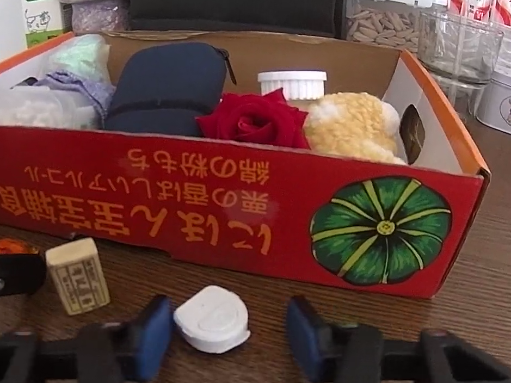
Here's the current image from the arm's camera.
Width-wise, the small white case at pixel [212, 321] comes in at 2.9 centimeters.
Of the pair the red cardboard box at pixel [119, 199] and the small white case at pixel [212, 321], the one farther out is the red cardboard box.
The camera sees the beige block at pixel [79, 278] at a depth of 16.4 centimeters.
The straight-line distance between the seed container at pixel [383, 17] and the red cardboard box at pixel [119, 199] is 35.2 centimeters.
